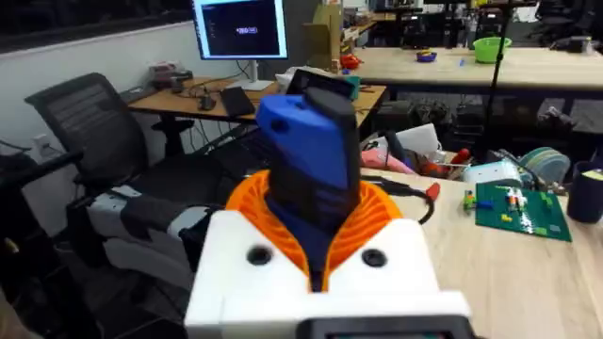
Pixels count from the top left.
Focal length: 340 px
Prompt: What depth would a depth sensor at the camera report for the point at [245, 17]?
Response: It's roughly 1.89 m from the lens.

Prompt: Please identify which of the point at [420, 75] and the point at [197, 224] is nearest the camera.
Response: Closer: the point at [197, 224]

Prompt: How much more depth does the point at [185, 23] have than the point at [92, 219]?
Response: The point at [185, 23] is 2.29 m farther back.

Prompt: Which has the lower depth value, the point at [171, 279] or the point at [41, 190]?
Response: The nearer one is the point at [171, 279].

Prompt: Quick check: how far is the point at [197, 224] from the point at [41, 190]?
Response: Just about 2.05 m.

